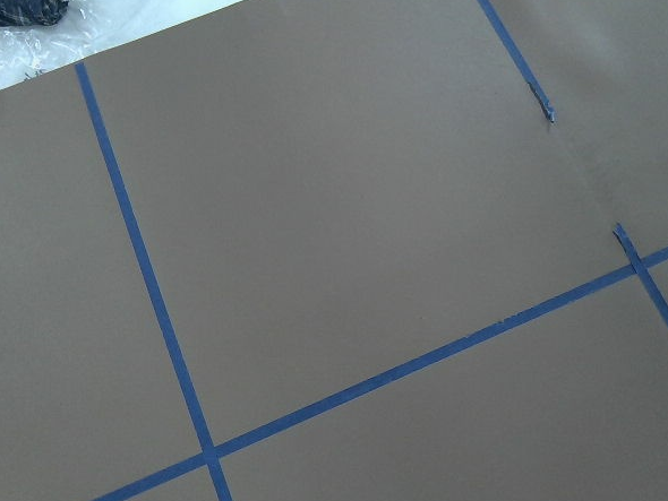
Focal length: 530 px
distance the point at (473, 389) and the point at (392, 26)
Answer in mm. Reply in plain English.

The segment joining the point at (473, 389) and the point at (392, 26) has a length of 362 mm.

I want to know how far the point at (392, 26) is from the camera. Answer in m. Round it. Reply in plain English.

Relative to the camera, the point at (392, 26) sits at a depth of 0.54 m.

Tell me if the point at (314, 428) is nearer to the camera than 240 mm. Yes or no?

no

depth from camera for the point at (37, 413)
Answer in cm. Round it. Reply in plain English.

The distance between the lens and the point at (37, 413) is 44 cm.

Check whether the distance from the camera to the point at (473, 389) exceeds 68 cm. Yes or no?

no

